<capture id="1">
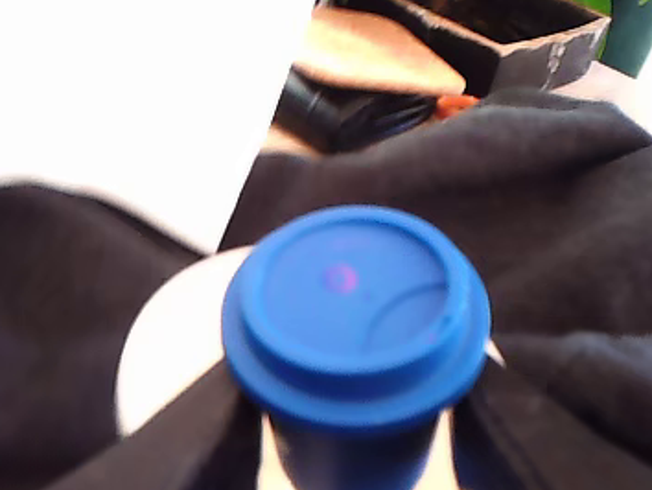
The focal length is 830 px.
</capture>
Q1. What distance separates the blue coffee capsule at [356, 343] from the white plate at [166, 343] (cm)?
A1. 8.1

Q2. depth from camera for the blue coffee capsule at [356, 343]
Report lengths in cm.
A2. 10.2

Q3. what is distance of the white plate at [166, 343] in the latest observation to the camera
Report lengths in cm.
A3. 17.4

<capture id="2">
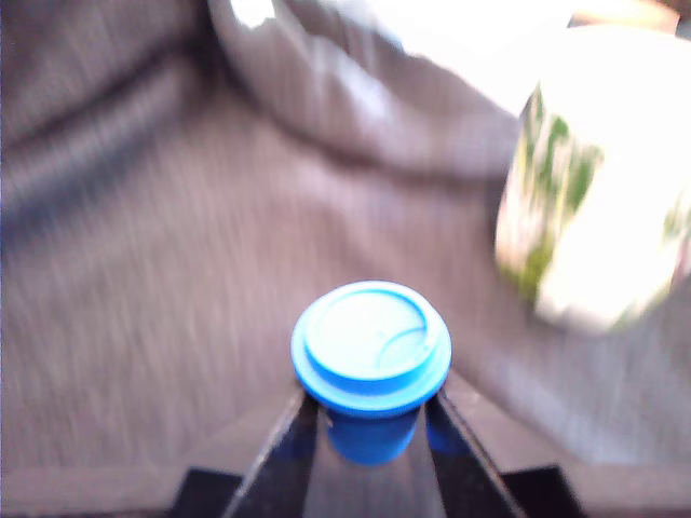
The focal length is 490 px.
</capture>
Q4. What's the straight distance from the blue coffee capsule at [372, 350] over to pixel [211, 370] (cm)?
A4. 11.7

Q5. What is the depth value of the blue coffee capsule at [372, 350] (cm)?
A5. 10.3

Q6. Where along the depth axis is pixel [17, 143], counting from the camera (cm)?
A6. 24.3

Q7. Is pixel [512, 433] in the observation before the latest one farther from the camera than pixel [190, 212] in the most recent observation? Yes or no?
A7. no

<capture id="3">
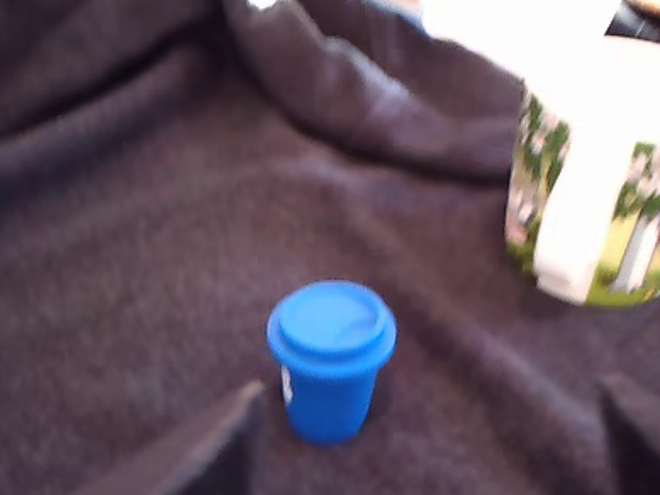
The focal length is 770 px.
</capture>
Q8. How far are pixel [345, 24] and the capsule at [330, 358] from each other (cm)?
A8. 25.1

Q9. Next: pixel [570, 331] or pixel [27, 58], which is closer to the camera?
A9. pixel [570, 331]

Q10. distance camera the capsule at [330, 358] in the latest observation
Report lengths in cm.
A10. 20.2

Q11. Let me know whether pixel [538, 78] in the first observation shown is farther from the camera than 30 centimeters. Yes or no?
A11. yes

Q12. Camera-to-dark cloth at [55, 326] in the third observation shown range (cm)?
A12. 26.0

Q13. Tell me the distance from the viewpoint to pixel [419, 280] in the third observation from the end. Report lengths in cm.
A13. 10.9

